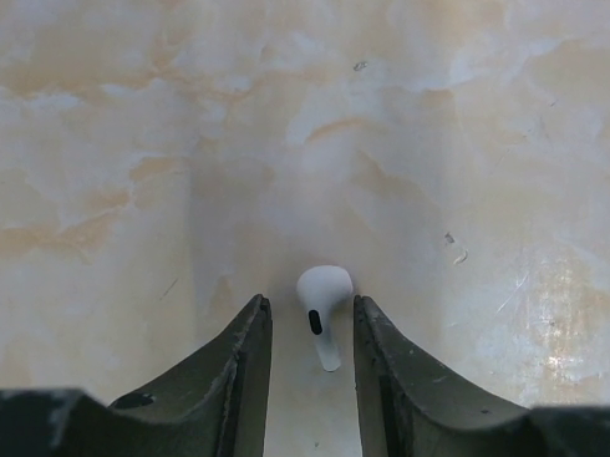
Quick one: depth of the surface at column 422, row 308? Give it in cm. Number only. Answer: 14.7
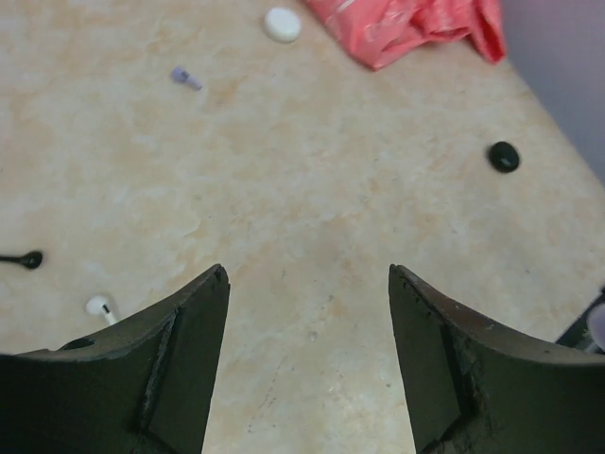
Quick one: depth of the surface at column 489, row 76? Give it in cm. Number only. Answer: 62.5
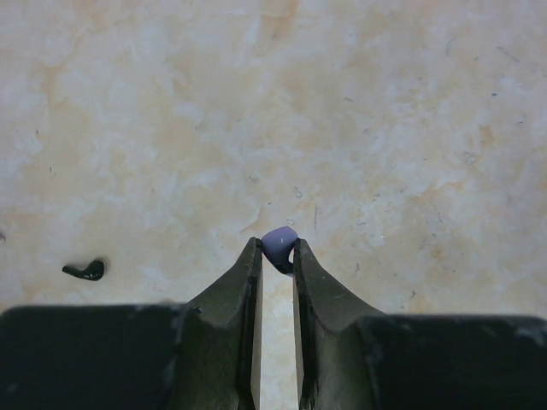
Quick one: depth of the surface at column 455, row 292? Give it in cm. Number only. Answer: 28.7
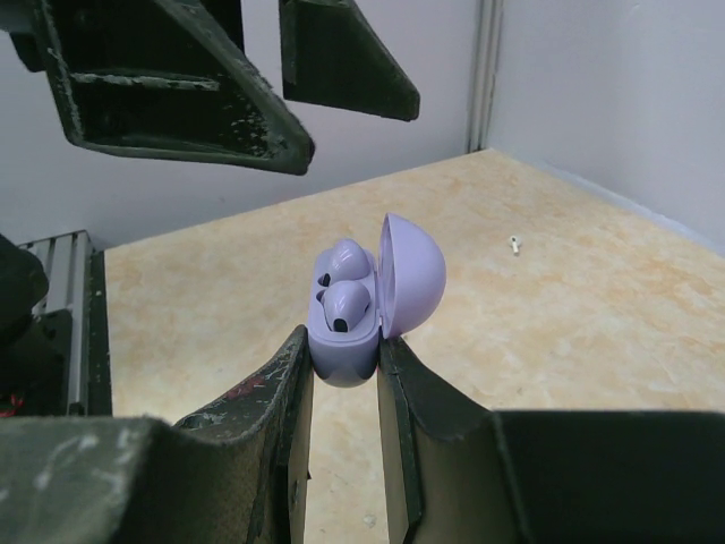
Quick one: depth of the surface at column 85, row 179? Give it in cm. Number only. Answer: 64.3
